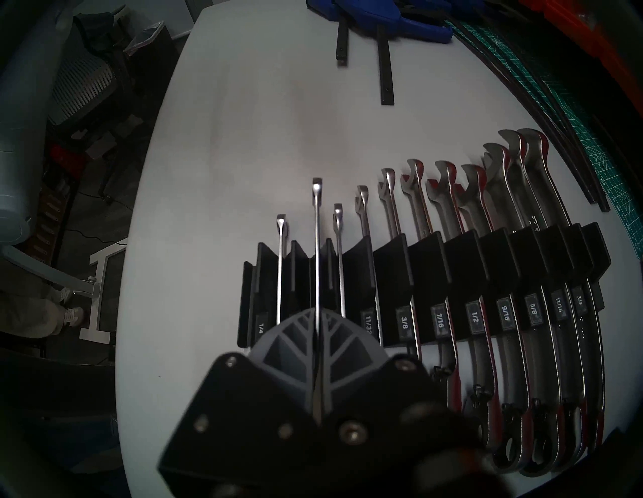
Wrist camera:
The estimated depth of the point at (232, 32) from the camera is 0.340 m.
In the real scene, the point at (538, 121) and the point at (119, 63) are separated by 1.719 m, point to point.
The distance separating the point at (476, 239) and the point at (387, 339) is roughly 0.067 m.
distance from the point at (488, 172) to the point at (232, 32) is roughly 0.433 m
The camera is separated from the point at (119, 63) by 0.993 m.
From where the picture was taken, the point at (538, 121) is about 0.197 m away.
